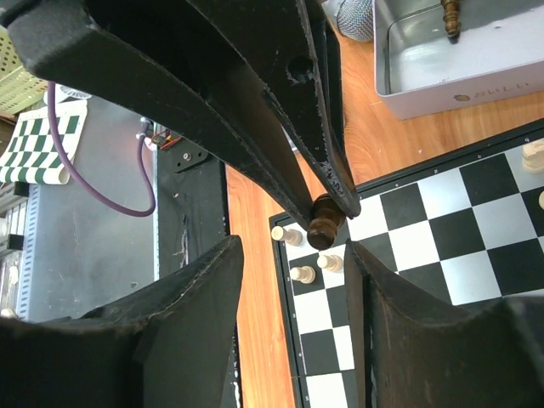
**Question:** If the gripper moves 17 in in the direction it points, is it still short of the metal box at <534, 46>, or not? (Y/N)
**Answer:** N.

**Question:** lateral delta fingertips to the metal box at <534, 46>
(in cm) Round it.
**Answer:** 20 cm to the right.

